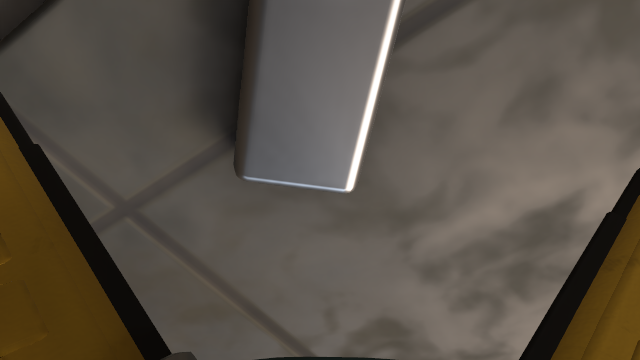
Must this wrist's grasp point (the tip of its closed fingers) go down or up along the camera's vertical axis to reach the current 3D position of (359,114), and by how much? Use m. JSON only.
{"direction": "up", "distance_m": 0.019}

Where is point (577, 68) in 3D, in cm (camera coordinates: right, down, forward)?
(7.6, -3.3, 18.0)

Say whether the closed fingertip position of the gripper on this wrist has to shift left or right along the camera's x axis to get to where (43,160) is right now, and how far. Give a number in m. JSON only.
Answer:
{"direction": "left", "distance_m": 0.041}

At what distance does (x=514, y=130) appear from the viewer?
0.19 metres

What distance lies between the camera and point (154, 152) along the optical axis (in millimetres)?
198

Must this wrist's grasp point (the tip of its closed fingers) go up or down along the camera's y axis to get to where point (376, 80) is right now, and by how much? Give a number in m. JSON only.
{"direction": "up", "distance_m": 0.028}

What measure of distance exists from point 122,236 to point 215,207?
3.8cm

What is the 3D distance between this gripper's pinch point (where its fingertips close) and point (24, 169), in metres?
0.05

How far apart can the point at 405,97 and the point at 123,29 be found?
8.5cm

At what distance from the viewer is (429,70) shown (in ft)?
0.59

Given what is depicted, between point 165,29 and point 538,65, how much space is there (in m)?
0.11

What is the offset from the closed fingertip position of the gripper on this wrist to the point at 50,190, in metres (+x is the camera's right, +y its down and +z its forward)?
(-0.038, 0.001, -0.034)

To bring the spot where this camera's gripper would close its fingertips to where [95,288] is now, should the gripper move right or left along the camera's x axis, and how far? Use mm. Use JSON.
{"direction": "left", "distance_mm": 27}

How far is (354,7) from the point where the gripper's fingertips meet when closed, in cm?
5.7

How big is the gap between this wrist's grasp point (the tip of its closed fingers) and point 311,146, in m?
0.06

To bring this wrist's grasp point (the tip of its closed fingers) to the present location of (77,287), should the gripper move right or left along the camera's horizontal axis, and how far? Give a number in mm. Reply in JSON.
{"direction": "left", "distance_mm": 28}

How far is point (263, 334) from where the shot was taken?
25.7 cm

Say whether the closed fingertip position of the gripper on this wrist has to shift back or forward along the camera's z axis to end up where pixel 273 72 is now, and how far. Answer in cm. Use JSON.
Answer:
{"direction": "forward", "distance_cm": 4.6}

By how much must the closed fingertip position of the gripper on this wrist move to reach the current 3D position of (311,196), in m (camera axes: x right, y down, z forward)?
(-0.003, 0.005, 0.092)

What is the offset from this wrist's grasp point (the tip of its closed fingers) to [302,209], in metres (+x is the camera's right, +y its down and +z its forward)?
(-0.007, 0.010, 0.095)
